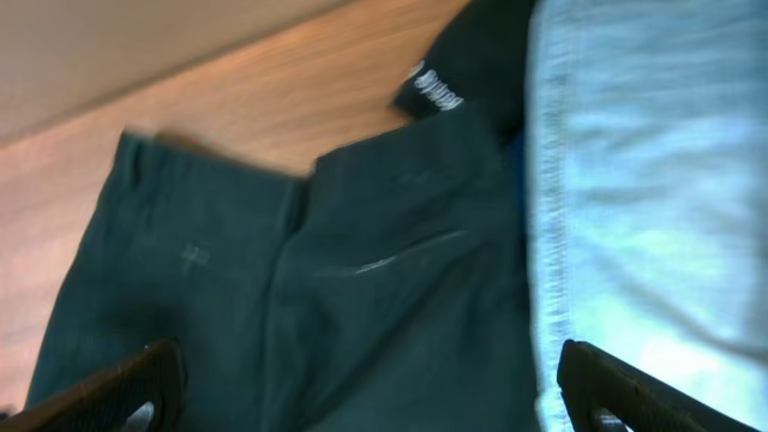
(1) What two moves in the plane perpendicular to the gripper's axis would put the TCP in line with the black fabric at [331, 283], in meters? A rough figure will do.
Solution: left by 0.04; down by 0.13
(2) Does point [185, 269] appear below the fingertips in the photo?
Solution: no
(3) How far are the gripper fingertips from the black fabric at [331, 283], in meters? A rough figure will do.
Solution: 0.25
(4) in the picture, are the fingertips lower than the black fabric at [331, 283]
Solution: yes
